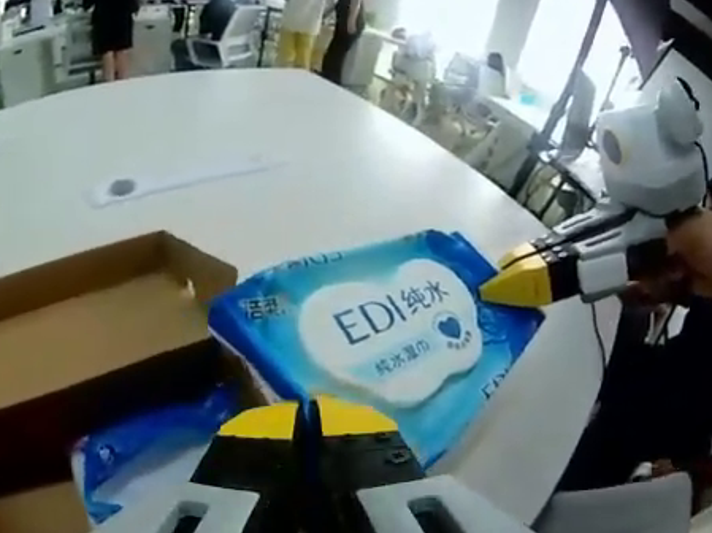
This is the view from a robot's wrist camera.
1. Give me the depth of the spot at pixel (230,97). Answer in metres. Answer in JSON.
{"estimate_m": 0.672}
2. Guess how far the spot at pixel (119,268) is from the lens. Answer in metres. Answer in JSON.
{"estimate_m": 0.251}
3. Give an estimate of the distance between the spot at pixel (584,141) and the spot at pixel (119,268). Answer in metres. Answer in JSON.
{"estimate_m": 1.136}
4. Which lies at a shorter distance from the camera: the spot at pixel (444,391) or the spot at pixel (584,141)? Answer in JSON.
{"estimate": "spot at pixel (444,391)"}
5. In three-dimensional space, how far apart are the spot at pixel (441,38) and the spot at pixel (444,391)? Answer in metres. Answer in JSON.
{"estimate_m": 4.800}
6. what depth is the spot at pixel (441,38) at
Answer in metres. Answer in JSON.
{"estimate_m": 3.643}
